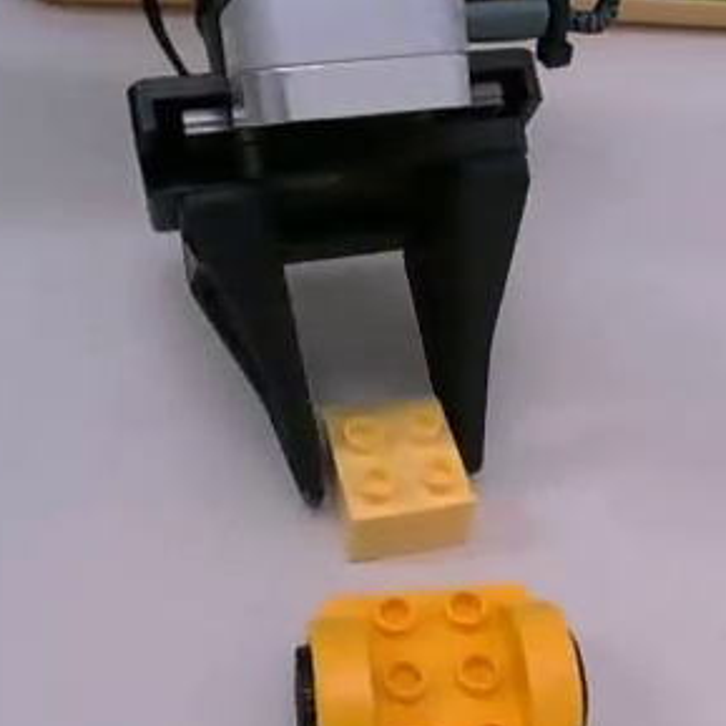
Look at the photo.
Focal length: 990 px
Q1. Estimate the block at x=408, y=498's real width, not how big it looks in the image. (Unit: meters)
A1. I'd put it at 0.032 m.

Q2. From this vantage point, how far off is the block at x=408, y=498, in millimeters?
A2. 246 mm, roughly.

